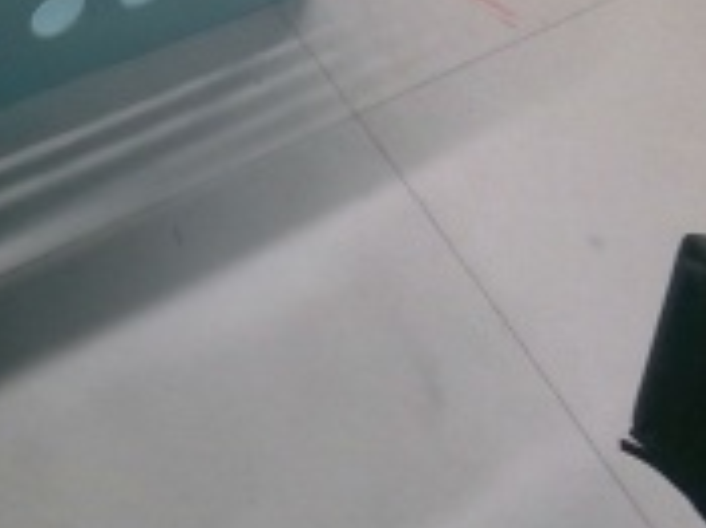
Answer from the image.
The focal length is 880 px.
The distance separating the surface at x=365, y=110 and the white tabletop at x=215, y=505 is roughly 7.7cm.
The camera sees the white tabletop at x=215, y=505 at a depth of 12.3cm.
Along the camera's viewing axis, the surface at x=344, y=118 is 16.1cm out.
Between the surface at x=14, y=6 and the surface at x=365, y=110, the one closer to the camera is the surface at x=14, y=6.
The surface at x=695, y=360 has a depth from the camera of 8.8cm.
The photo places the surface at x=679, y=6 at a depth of 20.3cm.
